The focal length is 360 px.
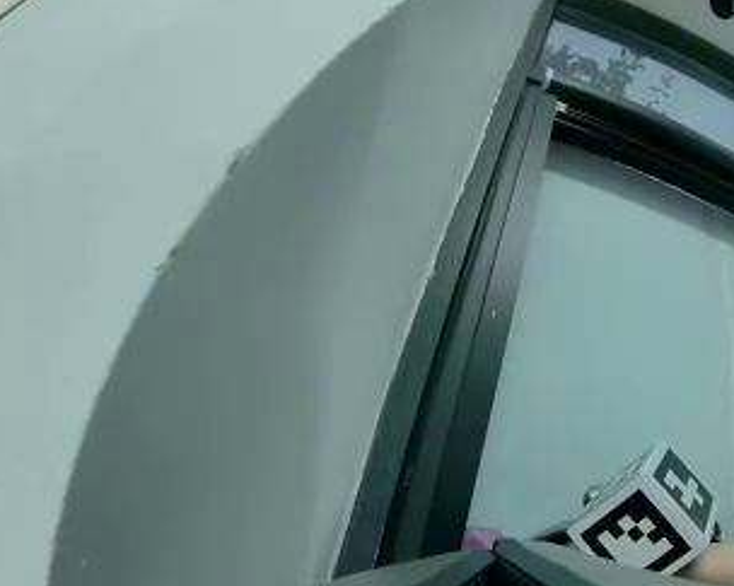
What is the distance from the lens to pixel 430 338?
0.35 m

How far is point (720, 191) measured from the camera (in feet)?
1.77

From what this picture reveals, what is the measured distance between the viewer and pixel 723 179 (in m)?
0.54

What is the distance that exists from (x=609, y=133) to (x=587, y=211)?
20.3 centimetres

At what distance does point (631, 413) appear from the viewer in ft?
1.20

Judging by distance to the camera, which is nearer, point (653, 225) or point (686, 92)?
point (653, 225)

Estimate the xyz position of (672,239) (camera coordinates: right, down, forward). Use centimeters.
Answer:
(53.5, -12.7, 51.7)

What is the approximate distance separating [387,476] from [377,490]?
0.01 metres

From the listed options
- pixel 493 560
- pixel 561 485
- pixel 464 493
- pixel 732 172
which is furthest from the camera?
pixel 732 172

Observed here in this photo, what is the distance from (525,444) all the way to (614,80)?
1.03 meters

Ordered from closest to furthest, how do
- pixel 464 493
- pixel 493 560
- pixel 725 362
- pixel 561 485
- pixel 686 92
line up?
pixel 493 560 < pixel 464 493 < pixel 561 485 < pixel 725 362 < pixel 686 92

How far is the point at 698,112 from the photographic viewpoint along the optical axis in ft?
2.56

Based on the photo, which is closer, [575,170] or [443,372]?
[443,372]

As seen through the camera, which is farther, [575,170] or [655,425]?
[575,170]

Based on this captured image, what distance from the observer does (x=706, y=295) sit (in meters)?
0.45

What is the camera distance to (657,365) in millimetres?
396

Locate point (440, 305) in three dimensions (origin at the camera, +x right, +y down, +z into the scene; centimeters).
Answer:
(7.4, 1.1, 37.1)

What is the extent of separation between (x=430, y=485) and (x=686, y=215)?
0.72 metres

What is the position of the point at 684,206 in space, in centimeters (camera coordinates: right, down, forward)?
(61.7, -21.7, 56.6)

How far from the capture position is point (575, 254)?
1.656 ft

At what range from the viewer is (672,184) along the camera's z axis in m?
0.59

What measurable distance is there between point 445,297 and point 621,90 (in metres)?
0.91

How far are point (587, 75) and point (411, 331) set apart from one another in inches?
37.05
